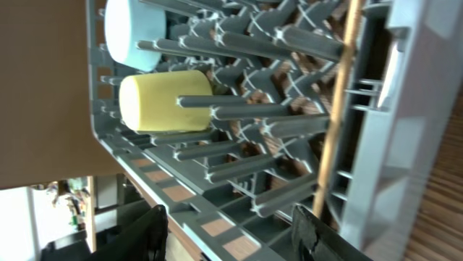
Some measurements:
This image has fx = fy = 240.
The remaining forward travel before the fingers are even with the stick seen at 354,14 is 0.098 metres.
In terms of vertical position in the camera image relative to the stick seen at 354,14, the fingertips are further down.
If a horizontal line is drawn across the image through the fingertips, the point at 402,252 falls below it.
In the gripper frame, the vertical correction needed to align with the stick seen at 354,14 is 0.077 metres up.
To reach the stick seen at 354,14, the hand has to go right.
